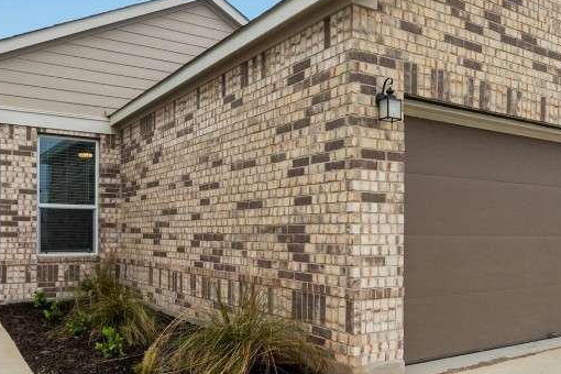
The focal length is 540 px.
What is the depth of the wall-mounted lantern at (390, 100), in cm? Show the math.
Edge pixels: (389, 78), (388, 122)
Real span ≈ 37.1 cm
Span in the image = √((389 − 388)² + (122 − 78)²) = 44 px
Distance from the camera = focal length × real span / span in the image = 540 × 37.1 / 44 = 455.3 cm
